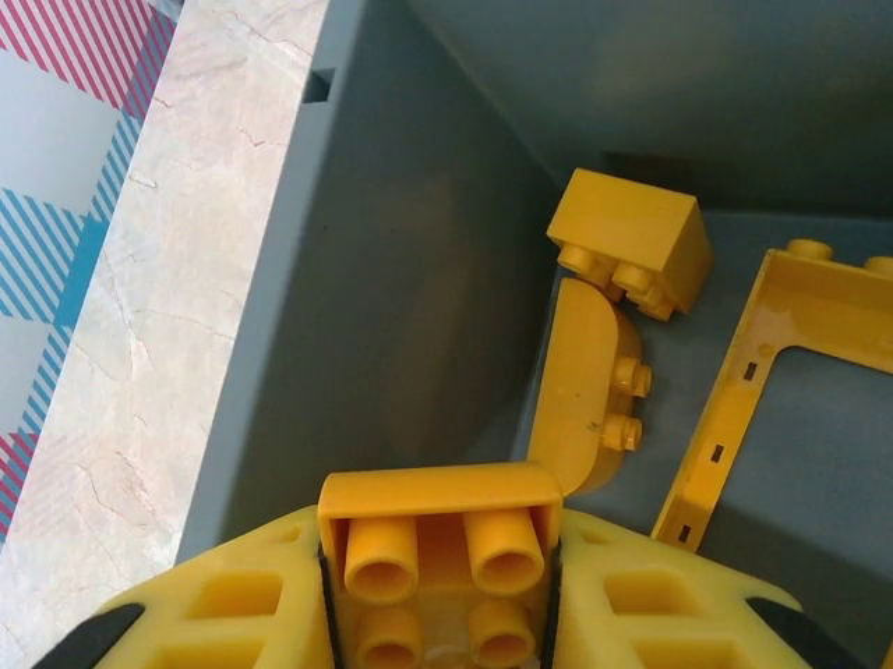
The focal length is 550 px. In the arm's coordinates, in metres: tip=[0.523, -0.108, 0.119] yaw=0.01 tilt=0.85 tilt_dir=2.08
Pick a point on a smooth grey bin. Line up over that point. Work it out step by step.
Smooth grey bin: at (405, 279)
Where the gripper would land: (584, 515)
Offset right in the image ≈ -0.014 m
Offset up in the image ≈ 0.054 m
Image right, in the arm's axes = (cos(yaw), sin(yaw)) = (cos(0.01), sin(0.01)) = (1.000, 0.010)
Image up, in the arm's axes = (-sin(yaw), cos(yaw)) = (-0.010, 1.000)
Move = offset right × image right + offset up × image up = -0.014 × (1.000, 0.010) + 0.054 × (-0.010, 1.000) = (-0.015, 0.054) m
New position = tip + move = (0.523, -0.108) + (-0.015, 0.054) = (0.508, -0.054) m
Distance to move = √((-0.015)² + 0.054²) = 0.056 m
Lined up before the move (within 0.02 m)? 0.056 ≥ 0.02, so no
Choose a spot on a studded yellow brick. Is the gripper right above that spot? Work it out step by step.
Studded yellow brick: at (440, 537)
Where the gripper would land: (584, 515)
Offset right in the image ≈ 0.009 m, after correcting for the viewing angle (in raw pixels, the point is left of the landing spot)
Offset up in the image ≈ 0.003 m
Image right, in the arm's axes = (cos(yaw), sin(yaw)) = (cos(0.01), sin(0.01)) = (1.000, 0.010)
Image up, in the arm's axes = (-sin(yaw), cos(yaw)) = (-0.010, 1.000)
Move = offset right × image right + offset up × image up = 0.009 × (1.000, 0.010) + 0.003 × (-0.010, 1.000) = (0.009, 0.003) m
New position = tip + move = (0.523, -0.108) + (0.009, 0.003) = (0.532, -0.105) m
Distance to move = √(0.009² + 0.003²) = 0.009 m
Lined up (within 0.02 m)? 0.009 < 0.02, so yes
